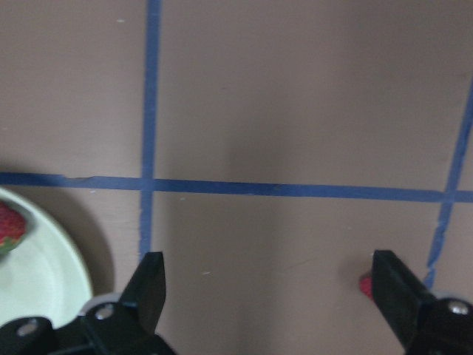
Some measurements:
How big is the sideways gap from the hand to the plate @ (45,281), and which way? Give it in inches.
Left by 6.6 in

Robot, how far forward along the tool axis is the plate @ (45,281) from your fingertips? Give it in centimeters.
Around 9.7 cm

